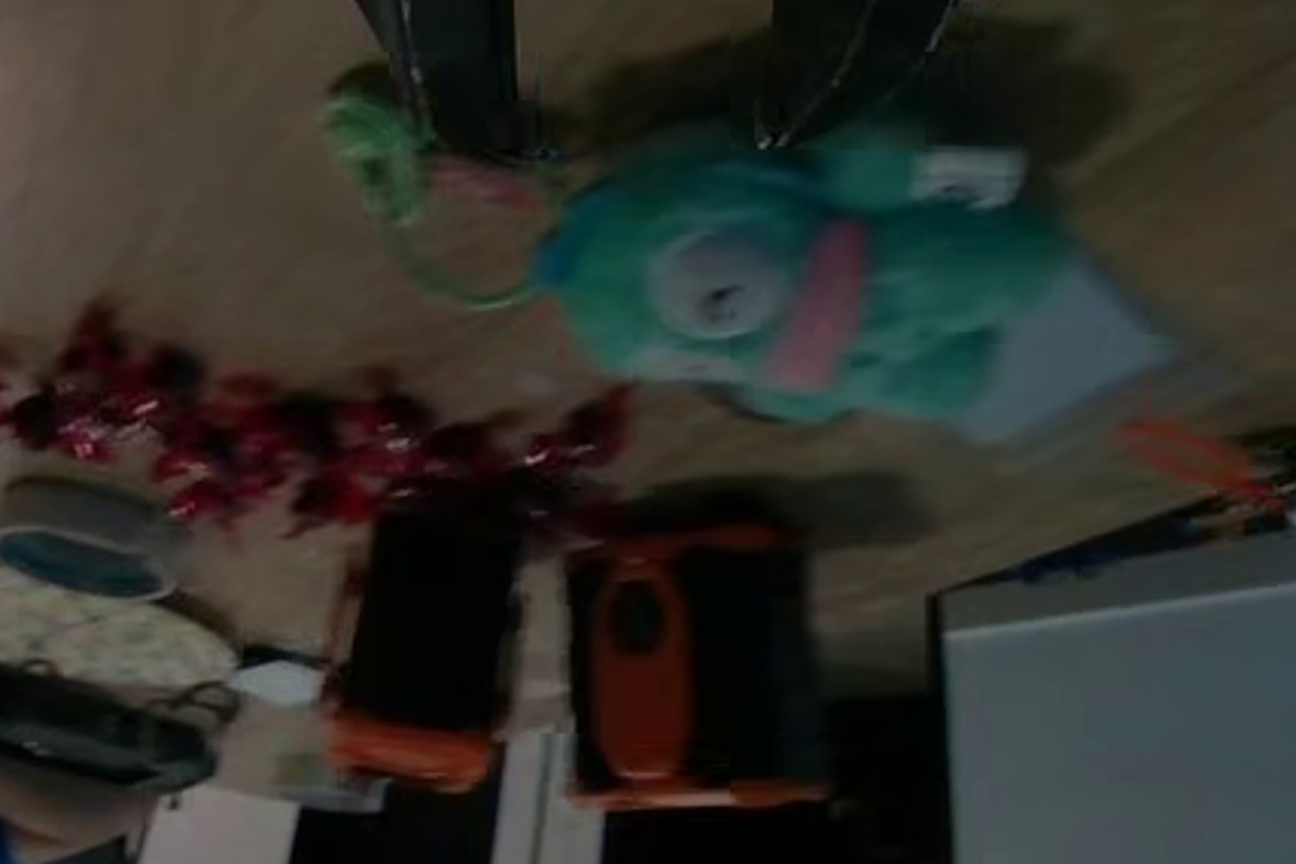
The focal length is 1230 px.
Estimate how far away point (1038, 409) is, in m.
0.343
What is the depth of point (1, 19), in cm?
25.4
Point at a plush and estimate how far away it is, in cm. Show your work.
Location: (816, 281)
Opposite edges: (543, 279), (1063, 266)
Apparent size = √((1063 - 543)² + (279 - 266)²) = 520 px
Real size ≈ 10.2 cm
Distance from the camera = focal length · real size / apparent size = 1230 · 10.2 / 520 = 24.1 cm
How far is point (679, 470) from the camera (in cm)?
40.2
